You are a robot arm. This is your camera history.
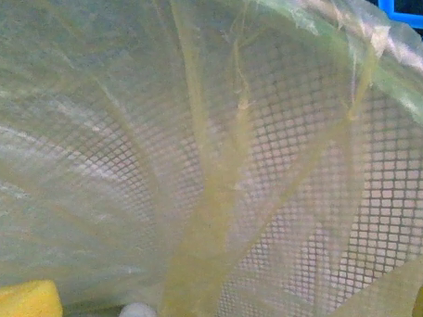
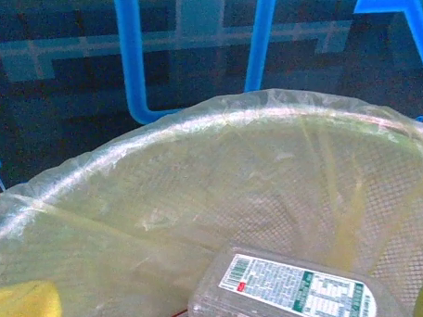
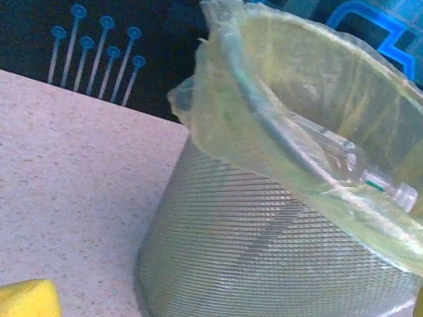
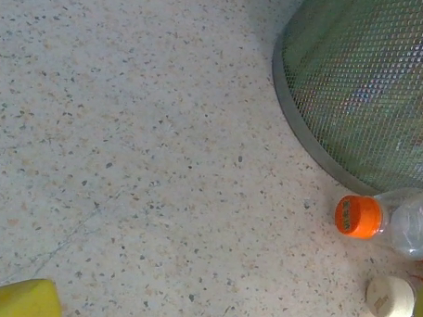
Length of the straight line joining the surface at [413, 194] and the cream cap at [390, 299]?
0.077m
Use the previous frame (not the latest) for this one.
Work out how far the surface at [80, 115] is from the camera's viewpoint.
0.530m
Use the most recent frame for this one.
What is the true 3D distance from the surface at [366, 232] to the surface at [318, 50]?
0.137m
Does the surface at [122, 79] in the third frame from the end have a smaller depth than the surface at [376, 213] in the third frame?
No
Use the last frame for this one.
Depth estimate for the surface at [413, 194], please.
0.257m
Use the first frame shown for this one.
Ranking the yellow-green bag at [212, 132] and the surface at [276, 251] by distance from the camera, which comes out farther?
The surface at [276, 251]
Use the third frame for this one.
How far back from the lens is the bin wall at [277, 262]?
0.218m
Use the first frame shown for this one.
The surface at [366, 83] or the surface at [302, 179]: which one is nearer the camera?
The surface at [366, 83]
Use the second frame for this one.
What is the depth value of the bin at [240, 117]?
0.158m
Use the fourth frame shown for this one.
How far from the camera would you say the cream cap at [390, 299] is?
0.243m
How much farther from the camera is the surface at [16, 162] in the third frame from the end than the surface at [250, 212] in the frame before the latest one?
0.126m
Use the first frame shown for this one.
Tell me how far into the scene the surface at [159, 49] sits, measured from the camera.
0.105m
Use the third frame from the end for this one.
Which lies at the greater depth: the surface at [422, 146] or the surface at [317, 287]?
The surface at [317, 287]
